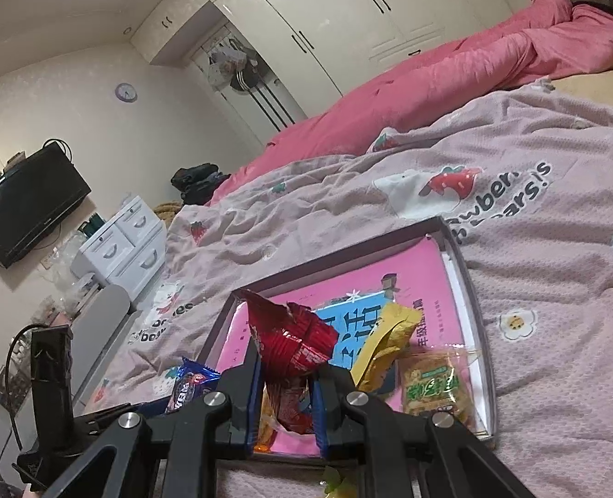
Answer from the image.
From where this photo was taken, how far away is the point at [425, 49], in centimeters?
Approximately 181.6 cm

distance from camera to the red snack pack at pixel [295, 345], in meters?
Approximately 0.098 m

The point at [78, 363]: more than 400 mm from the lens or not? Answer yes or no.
Yes

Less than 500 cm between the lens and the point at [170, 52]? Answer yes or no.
Yes

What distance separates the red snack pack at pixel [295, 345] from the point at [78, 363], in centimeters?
Approximately 133.8 cm

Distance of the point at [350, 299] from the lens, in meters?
Approximately 0.294 m

